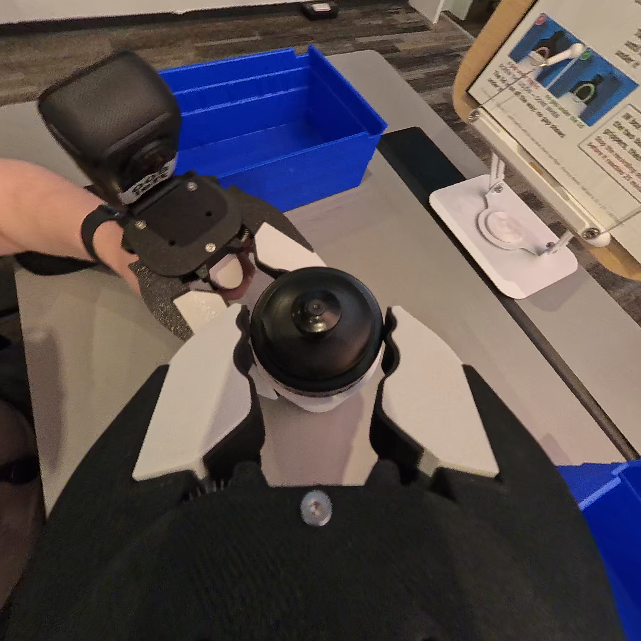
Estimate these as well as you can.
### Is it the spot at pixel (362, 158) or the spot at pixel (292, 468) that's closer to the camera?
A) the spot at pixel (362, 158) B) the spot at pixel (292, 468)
B)

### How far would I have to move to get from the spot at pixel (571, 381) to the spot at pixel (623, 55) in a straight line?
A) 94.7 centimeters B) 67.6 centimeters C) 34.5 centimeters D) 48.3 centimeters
C)

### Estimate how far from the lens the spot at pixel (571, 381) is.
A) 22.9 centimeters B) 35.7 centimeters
B)

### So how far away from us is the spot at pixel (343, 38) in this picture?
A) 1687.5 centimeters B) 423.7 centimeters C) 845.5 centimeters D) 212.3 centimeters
D)

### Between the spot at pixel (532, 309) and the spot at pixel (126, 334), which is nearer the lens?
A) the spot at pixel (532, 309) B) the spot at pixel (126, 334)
B)

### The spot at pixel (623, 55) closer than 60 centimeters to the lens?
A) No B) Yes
B)

